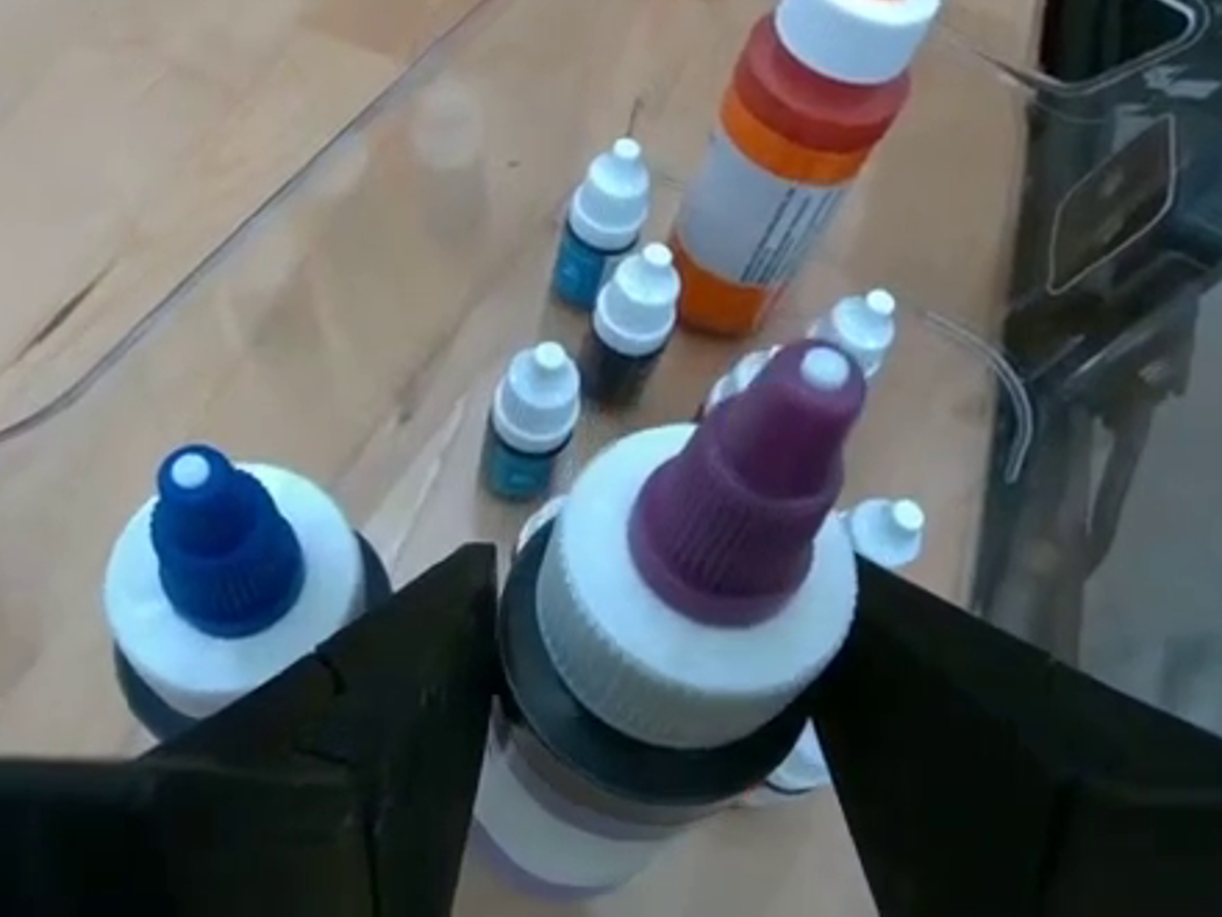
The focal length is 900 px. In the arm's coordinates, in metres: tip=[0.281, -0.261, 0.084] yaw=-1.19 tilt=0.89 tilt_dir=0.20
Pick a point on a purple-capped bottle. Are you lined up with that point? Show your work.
Purple-capped bottle: at (709, 518)
Where the gripper would land if it went straight down: (619, 582)
Error right in the picture: about -0.005 m, after correcting for the viewing angle (in raw pixels, the point is right of the landing spot)
Error up in the picture: about -0.011 m, after correcting for the viewing angle (in raw pixels, the point is above the landing spot)
Picture right, in the arm's axes = (cos(yaw), sin(yaw)) = (cos(-1.19), sin(-1.19)) = (0.372, -0.928)
Picture up, in the arm's axes = (-sin(yaw), cos(yaw)) = (0.928, 0.372)
Move = error right * picture right + error up * picture up = -0.005 * (0.372, -0.928) + (-0.011) * (0.928, 0.372) = (-0.012, 0.001) m
Target = tip + move = (0.281, -0.261) + (-0.012, 0.001) = (0.269, -0.260) m
Length of the move = sqrt((-0.012)^2 + 0.001^2) = 0.012 m
Lined up (within 0.02 m)? 0.012 < 0.02, so yes
